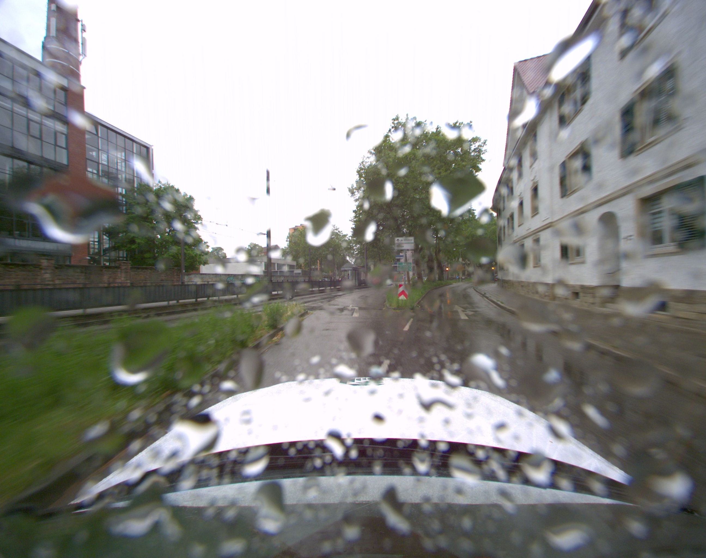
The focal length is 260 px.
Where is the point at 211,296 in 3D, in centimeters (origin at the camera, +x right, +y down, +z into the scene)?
(-763, 99, 1380)

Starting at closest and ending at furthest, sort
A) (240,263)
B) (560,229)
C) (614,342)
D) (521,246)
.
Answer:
(614,342), (560,229), (521,246), (240,263)

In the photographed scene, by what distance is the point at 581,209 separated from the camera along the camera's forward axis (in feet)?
34.1

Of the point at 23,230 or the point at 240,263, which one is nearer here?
the point at 23,230

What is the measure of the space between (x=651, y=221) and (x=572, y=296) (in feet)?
15.2

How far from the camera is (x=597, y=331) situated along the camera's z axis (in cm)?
625

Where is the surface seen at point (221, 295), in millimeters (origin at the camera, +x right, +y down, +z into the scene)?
(-7502, 976, 14503)

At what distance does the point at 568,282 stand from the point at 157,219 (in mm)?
34100

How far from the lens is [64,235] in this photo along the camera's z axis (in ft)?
73.0

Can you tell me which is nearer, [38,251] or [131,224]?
[38,251]

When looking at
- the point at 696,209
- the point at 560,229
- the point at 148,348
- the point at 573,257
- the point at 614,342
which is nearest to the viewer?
the point at 148,348

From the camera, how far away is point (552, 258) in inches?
519

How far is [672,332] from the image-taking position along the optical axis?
588 cm

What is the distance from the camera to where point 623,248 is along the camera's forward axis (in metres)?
8.20

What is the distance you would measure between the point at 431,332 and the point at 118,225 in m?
31.0

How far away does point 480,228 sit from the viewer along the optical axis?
72.8m

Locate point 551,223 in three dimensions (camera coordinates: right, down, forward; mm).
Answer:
(9521, -2635, 12983)

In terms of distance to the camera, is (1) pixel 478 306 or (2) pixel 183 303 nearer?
(2) pixel 183 303

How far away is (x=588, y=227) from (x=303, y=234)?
63497mm

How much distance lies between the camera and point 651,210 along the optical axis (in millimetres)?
7339

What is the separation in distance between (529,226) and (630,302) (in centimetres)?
1002

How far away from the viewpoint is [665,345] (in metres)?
4.88

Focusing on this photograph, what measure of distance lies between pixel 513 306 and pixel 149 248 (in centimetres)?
3207
